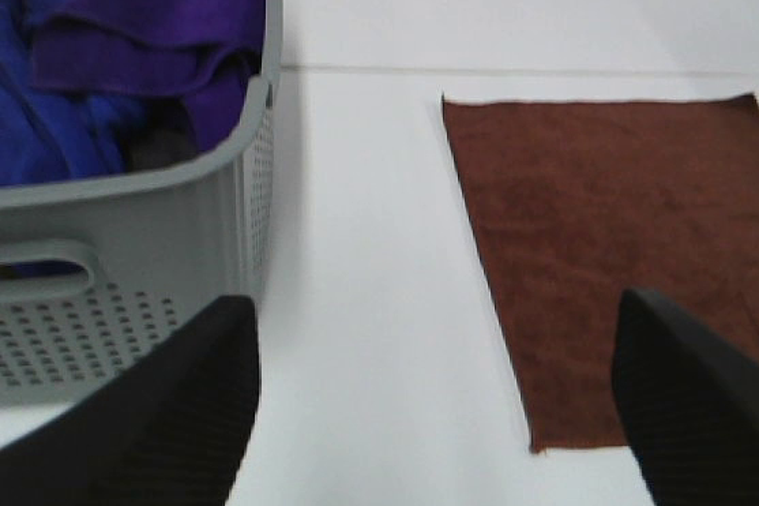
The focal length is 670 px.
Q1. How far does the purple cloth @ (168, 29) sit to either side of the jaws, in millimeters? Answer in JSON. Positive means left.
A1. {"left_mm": 176}

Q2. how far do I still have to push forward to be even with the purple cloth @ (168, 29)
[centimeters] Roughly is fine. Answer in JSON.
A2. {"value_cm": 37}

